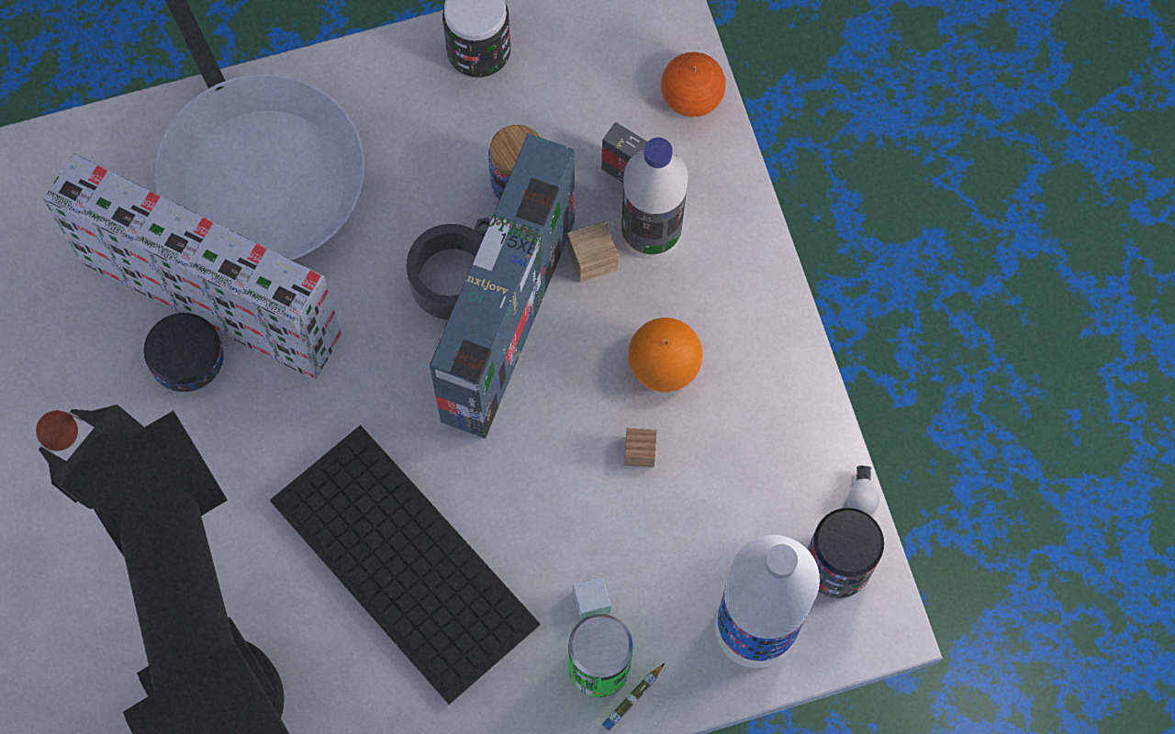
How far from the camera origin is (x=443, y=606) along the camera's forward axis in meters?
2.292

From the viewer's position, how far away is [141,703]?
70.66 inches

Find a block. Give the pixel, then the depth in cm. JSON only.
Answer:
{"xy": [640, 447], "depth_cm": 233.1}

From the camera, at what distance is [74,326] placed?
2409mm

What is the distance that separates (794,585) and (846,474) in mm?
345

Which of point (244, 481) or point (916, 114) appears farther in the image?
point (916, 114)

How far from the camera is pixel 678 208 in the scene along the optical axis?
232.9 centimetres

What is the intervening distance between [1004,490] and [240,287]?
1281mm

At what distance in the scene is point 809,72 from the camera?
10.653ft

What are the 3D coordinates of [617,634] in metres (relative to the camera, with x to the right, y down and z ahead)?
(0.031, 0.274, 2.174)

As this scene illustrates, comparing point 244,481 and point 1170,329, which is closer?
point 244,481

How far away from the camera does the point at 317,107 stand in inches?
97.31

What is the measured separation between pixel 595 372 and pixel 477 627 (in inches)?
12.65

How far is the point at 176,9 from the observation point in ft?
8.104

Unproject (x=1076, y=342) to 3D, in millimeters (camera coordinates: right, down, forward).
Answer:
(715, -36, 3107)

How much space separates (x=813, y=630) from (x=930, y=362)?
2.903 ft

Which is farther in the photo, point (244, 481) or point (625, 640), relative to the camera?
point (244, 481)

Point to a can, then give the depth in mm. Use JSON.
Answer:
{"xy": [599, 655], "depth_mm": 2166}

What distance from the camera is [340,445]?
2350mm
